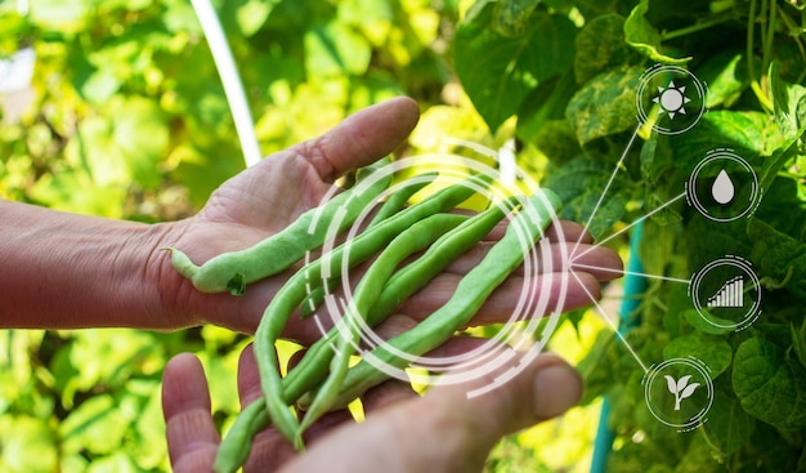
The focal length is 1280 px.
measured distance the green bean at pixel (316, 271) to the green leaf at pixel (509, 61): 15 cm
